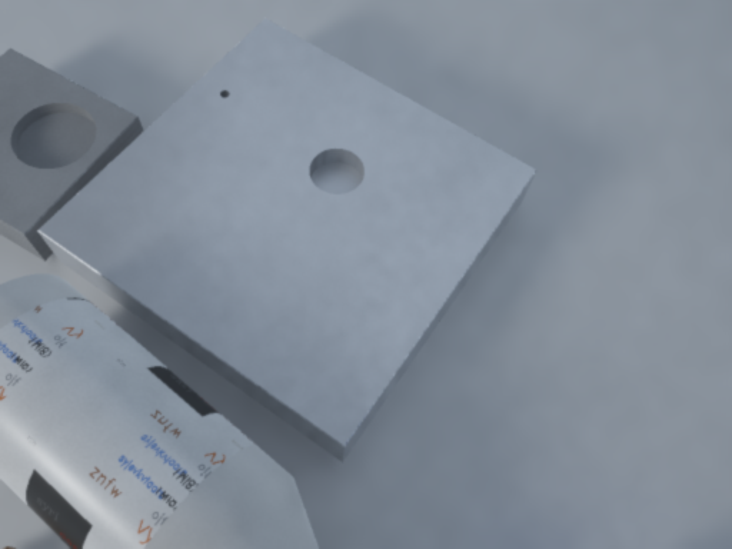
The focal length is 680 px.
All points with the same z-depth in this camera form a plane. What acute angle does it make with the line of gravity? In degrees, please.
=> 63
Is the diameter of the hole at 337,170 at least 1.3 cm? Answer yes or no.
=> Yes
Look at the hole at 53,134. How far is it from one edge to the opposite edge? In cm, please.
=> 3.7
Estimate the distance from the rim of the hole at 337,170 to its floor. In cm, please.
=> 1.0
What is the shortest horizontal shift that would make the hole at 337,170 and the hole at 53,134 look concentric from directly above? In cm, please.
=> 12.8
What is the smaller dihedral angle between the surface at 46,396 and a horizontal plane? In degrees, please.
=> 4
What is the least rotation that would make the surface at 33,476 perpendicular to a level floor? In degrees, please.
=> 46
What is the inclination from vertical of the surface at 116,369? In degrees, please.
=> 55
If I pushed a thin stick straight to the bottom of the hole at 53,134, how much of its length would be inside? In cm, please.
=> 0.7
